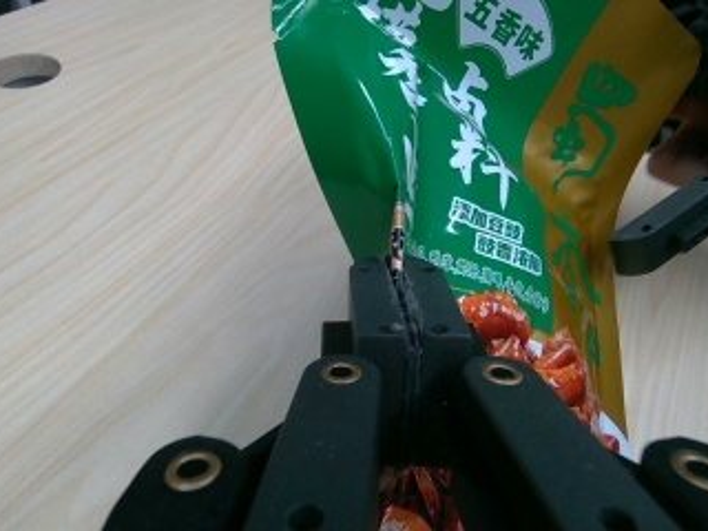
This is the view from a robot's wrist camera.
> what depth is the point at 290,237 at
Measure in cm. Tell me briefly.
The distance from the camera to the point at 290,237 is 27.0 centimeters.
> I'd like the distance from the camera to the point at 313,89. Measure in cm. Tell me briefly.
The point at 313,89 sits 12.0 centimeters from the camera.
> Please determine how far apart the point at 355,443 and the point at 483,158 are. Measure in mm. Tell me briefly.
Taking depth into account, the point at 355,443 and the point at 483,158 are 104 millimeters apart.
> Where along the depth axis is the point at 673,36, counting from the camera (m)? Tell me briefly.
In camera coordinates, the point at 673,36 has a depth of 0.156 meters.
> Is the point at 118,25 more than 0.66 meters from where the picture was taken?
no
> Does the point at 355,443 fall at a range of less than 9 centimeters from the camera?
yes
